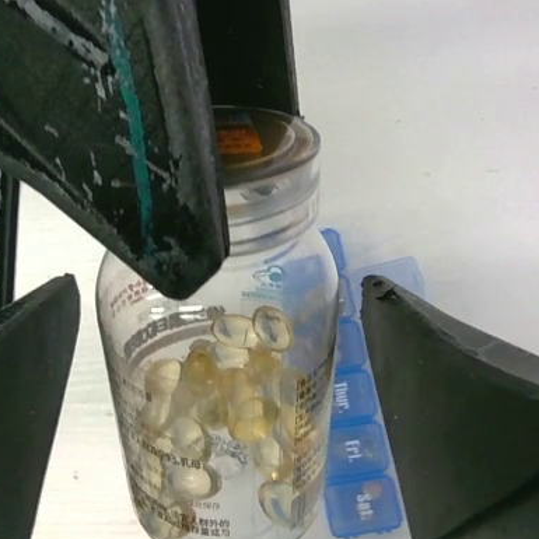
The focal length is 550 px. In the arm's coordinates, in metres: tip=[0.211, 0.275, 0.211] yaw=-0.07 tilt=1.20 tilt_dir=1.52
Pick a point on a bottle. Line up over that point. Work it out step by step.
Bottle: pixel (221, 373)
Where the gripper would land: (219, 286)
Error right in the image ≈ 0.003 m
Error up in the image ≈ -0.026 m
Image right, in the arm's axes = (cos(yaw), sin(yaw)) = (cos(-0.07), sin(-0.07)) = (0.998, -0.070)
Image up, in the arm's axes = (-sin(yaw), cos(yaw)) = (0.070, 0.998)
Move = error right × image right + error up × image up = 0.003 × (0.998, -0.070) + (-0.026) × (0.070, 0.998) = (0.001, -0.026) m
Goal = tip + move = (0.211, 0.275) + (0.001, -0.026) = (0.212, 0.249) m
Distance to move = √(0.001² + (-0.026)²) = 0.026 m
Already lined up (within 0.02 m)? 0.026 ≥ 0.02, so no
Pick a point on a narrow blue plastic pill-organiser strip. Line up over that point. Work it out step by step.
Narrow blue plastic pill-organiser strip: pixel (361, 496)
Where the gripper would land: (219, 286)
Error right in the image ≈ 0.069 m
Error up in the image ≈ -0.079 m
Image right, in the arm's axes = (cos(yaw), sin(yaw)) = (cos(-0.07), sin(-0.07)) = (0.998, -0.070)
Image up, in the arm's axes = (-sin(yaw), cos(yaw)) = (0.070, 0.998)
Move = error right × image right + error up × image up = 0.069 × (0.998, -0.070) + (-0.079) × (0.070, 0.998) = (0.063, -0.084) m
Goal = tip + move = (0.211, 0.275) + (0.063, -0.084) = (0.274, 0.191) m
Distance to move = √(0.063² + (-0.084)²) = 0.105 m
Already lined up (within 0.02 m)? 0.105 ≥ 0.02, so no
